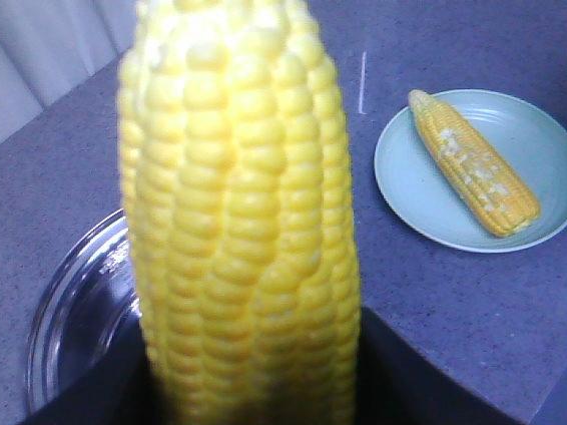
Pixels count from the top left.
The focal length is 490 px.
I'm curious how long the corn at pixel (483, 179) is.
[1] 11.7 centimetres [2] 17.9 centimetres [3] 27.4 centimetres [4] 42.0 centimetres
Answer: [2]
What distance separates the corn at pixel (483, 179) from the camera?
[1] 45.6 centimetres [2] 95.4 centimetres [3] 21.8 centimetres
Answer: [1]
